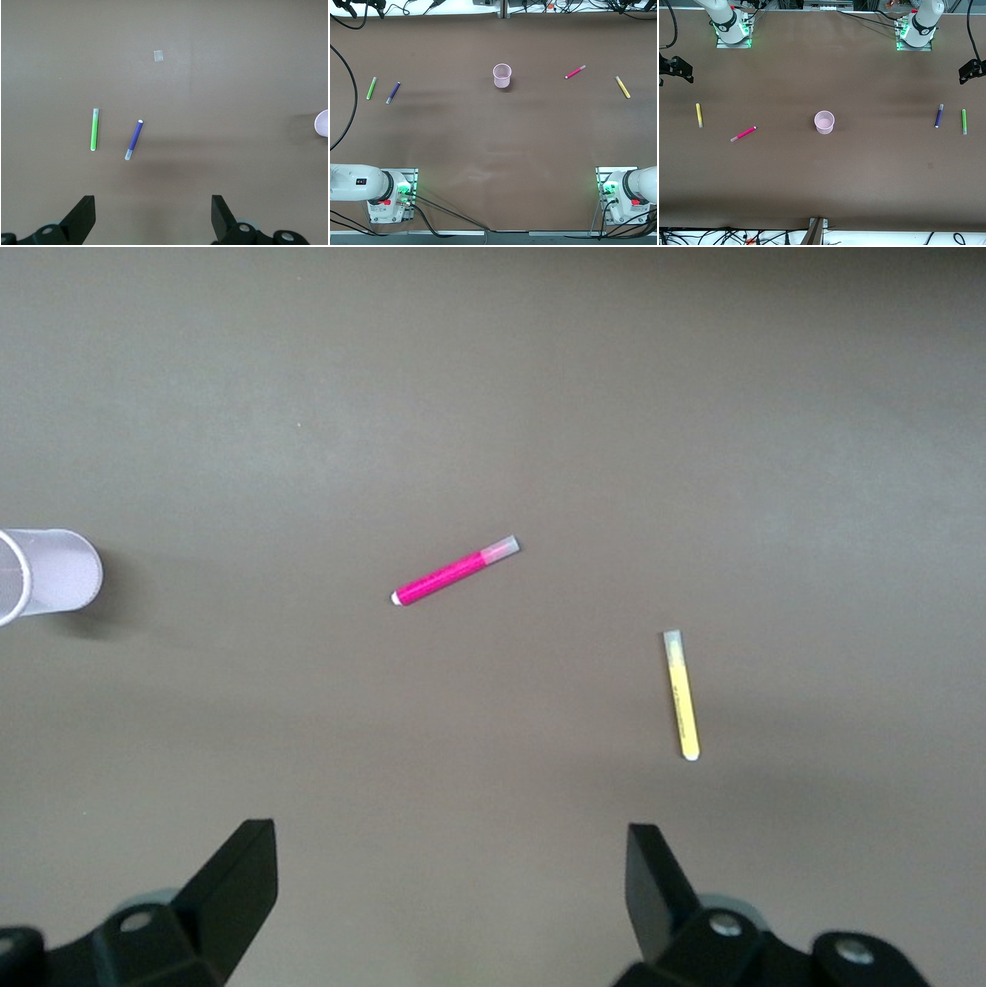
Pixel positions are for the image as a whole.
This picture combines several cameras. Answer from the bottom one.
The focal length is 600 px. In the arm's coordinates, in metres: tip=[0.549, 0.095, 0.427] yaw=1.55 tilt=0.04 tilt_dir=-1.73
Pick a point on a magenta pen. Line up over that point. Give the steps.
Magenta pen: pixel (456, 574)
Going straight down, the gripper lands at: (500, 631)
Offset right in the picture ≈ -0.042 m
Offset up in the picture ≈ 0.057 m
Picture right, in the arm's axes = (cos(yaw), sin(yaw)) = (cos(1.55), sin(1.55)) = (0.021, 1.000)
Picture up, in the arm's axes = (-sin(yaw), cos(yaw)) = (-1.000, 0.021)
Move = offset right · picture right + offset up · picture up = -0.042 · (0.021, 1.000) + 0.057 · (-1.000, 0.021) = (-0.058, -0.041) m
Target = tip + move = (0.549, 0.095) + (-0.058, -0.041) = (0.491, 0.054) m
Length of the move = √((-0.058)² + (-0.041)²) = 0.071 m
Already lined up (within 0.02 m)? 0.071 ≥ 0.02, so no
